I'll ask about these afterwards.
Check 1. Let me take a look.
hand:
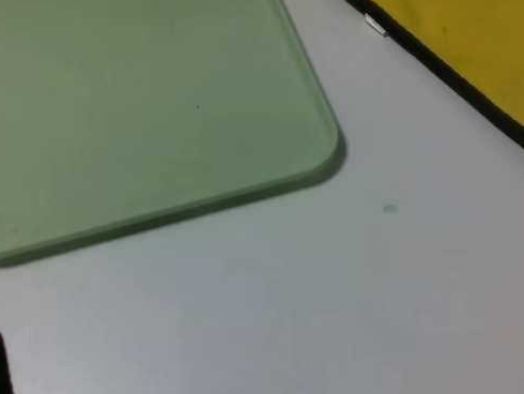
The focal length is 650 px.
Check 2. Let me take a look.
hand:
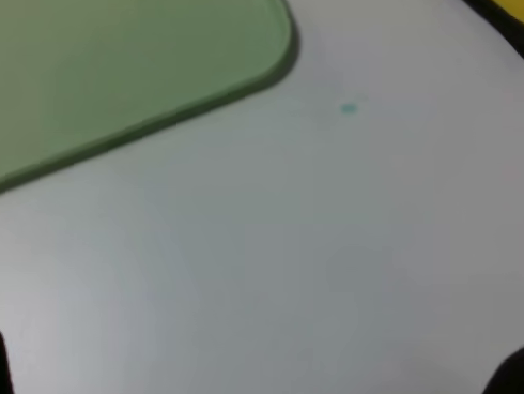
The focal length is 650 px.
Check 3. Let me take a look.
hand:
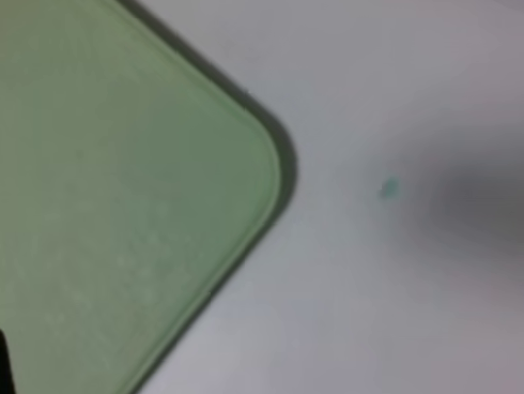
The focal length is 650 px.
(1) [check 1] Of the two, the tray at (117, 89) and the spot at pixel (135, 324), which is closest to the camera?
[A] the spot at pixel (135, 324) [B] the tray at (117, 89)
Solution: A
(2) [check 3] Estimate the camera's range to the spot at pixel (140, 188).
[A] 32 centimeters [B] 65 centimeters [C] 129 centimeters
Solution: A
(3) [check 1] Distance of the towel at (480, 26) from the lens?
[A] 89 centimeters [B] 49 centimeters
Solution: B
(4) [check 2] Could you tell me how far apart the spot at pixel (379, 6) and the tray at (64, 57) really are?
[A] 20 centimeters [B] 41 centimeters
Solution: A
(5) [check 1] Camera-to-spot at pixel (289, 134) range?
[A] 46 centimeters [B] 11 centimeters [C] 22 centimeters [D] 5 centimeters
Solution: A
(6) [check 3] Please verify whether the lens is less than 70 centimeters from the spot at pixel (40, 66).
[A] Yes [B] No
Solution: A
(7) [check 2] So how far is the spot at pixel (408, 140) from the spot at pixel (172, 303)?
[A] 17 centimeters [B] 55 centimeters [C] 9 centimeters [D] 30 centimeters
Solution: A
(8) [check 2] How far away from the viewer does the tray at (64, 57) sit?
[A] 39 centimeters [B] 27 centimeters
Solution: A
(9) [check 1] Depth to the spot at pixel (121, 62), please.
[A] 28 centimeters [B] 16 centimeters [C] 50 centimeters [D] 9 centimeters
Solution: C
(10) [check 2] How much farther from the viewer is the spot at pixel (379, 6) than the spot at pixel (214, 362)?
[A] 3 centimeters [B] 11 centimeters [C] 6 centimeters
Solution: C
